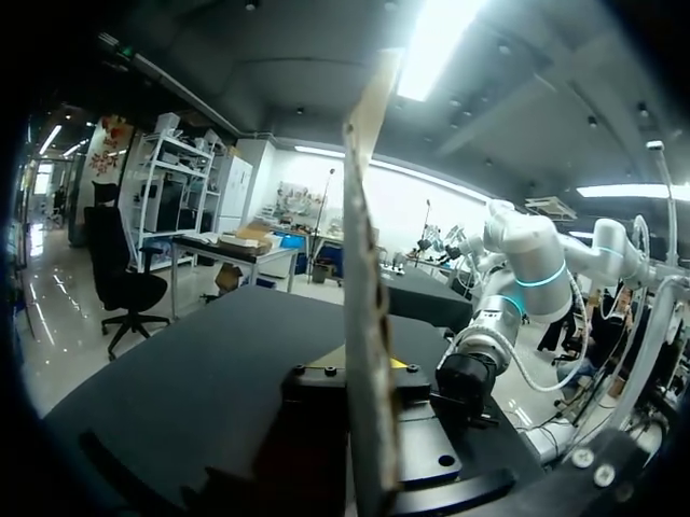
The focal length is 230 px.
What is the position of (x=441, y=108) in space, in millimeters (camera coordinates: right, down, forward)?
(1363, -2493, 2742)

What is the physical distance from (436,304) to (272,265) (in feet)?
9.96

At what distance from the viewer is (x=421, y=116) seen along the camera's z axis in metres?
3.19

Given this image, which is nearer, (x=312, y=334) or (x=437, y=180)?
(x=312, y=334)

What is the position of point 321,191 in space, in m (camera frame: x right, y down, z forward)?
(-0.709, -1.622, 4.668)

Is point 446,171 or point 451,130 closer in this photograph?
point 451,130

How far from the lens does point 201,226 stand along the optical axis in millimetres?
2907

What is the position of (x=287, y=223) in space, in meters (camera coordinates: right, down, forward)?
(-1.441, -0.919, 4.648)

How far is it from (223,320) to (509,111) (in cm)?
312.4

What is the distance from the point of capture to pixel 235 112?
301.6 cm

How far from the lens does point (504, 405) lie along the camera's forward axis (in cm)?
127.4

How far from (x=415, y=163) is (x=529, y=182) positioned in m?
2.87

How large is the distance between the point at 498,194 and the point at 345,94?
3.97 m

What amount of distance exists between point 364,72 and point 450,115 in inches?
60.72

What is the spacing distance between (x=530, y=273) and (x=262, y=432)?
17.62 inches

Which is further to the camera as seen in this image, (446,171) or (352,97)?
(446,171)

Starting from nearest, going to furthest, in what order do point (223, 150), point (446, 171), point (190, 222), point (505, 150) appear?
point (190, 222) < point (223, 150) < point (505, 150) < point (446, 171)

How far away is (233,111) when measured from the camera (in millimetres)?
2961

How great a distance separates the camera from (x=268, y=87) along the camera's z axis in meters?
2.85

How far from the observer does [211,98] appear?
229.9cm

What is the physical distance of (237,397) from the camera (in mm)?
261

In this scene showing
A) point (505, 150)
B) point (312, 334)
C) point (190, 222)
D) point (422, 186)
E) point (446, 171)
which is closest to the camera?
point (312, 334)

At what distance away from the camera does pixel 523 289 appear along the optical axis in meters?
0.31
